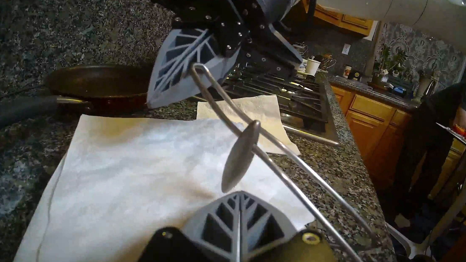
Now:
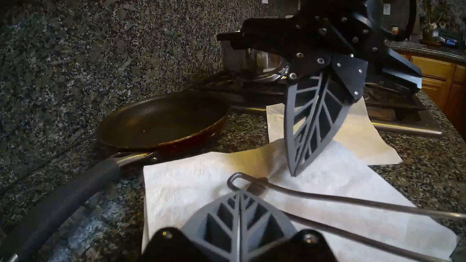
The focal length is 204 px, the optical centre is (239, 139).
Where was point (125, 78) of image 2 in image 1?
[83, 42]
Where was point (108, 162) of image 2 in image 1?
[47, 97]
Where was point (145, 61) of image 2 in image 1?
[105, 32]
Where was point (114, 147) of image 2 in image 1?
[57, 92]
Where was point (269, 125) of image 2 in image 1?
[197, 110]
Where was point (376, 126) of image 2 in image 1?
[285, 127]
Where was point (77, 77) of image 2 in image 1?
[43, 30]
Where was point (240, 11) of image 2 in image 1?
hidden
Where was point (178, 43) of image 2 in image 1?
[140, 25]
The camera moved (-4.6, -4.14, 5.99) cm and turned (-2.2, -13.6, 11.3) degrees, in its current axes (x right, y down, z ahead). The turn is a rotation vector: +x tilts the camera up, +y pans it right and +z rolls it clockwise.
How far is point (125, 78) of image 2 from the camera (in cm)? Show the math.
In image 1: (83, 42)
Lens distortion: too large to triangulate
Depth by eye ~ 39.4 cm
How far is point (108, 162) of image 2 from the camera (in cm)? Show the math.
In image 1: (47, 97)
Lens distortion: too large to triangulate
Depth by eye ~ 18.7 cm
